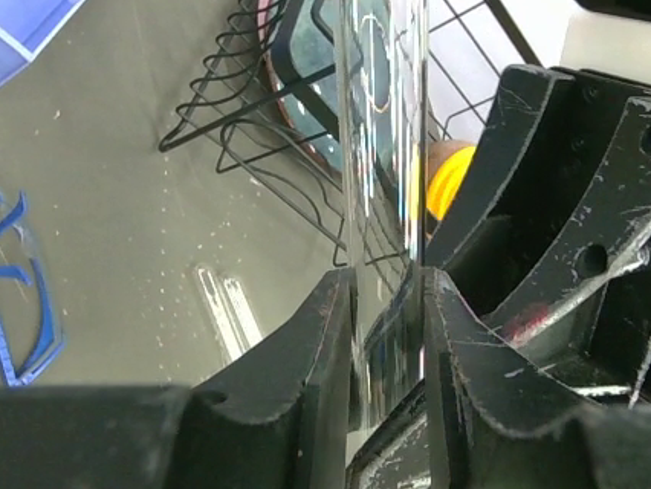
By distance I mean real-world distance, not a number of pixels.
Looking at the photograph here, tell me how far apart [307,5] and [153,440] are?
337 mm

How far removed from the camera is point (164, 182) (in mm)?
442

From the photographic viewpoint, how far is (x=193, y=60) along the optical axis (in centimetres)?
48.4

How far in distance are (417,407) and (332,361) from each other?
0.196ft

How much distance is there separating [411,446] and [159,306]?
0.30 metres

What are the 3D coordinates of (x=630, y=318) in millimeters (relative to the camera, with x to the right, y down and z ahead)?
(80, 20, 152)

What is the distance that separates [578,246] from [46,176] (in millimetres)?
338

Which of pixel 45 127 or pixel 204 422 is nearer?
pixel 204 422

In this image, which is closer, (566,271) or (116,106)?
(566,271)

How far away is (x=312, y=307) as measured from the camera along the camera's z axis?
0.12 metres

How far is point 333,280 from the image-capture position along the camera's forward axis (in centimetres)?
13.5

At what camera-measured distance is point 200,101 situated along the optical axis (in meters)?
0.48

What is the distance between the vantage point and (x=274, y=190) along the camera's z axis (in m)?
0.52

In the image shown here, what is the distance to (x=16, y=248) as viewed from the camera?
36.1 cm

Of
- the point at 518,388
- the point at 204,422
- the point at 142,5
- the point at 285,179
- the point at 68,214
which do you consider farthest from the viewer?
the point at 285,179

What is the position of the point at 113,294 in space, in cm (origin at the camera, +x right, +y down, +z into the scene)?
(-13.5, 3.1, 39.9)

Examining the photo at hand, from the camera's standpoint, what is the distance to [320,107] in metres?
0.34

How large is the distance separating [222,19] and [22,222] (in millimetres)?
251

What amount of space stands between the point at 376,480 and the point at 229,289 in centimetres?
33.2

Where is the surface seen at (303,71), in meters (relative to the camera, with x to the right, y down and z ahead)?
(-0.012, -0.096, 0.329)

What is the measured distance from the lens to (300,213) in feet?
1.76

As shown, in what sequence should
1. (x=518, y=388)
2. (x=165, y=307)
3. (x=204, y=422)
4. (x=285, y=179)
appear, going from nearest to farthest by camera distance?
1. (x=204, y=422)
2. (x=518, y=388)
3. (x=165, y=307)
4. (x=285, y=179)

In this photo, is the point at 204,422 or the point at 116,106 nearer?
the point at 204,422
